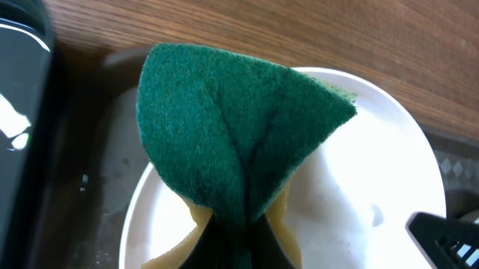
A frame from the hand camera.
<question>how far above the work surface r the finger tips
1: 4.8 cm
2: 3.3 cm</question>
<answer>1</answer>
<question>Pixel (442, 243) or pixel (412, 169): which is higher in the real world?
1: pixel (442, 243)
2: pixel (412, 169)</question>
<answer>1</answer>
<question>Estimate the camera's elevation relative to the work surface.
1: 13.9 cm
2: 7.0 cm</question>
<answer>1</answer>
